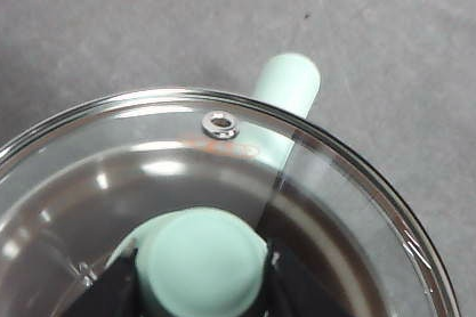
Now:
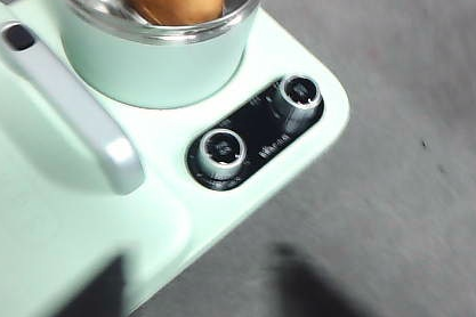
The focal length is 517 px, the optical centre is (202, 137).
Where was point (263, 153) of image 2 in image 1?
out of view
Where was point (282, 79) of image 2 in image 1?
out of view
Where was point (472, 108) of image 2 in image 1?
out of view
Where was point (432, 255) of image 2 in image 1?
out of view
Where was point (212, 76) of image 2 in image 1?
out of view
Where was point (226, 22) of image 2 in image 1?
out of view
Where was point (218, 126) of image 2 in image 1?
out of view
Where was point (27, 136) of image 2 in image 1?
out of view
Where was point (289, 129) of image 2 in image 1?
out of view
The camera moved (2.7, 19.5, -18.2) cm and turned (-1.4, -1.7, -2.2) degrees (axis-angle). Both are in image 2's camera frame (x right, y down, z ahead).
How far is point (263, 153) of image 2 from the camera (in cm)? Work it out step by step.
Match in image 1: out of view, so can't triangulate
Depth by eye ≈ 39.3 cm
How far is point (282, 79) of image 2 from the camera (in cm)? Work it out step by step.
Match in image 1: out of view, so can't triangulate
Depth by eye ≈ 41.3 cm
